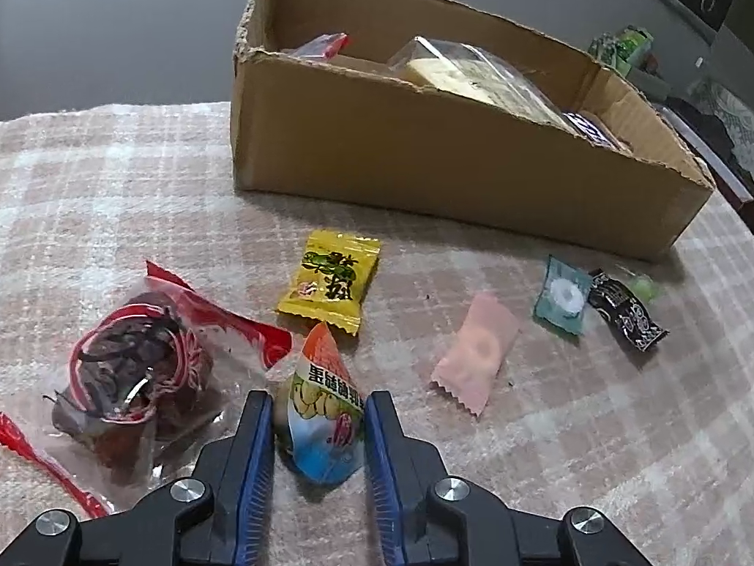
the cone-shaped snack grasp width: 2.3 cm
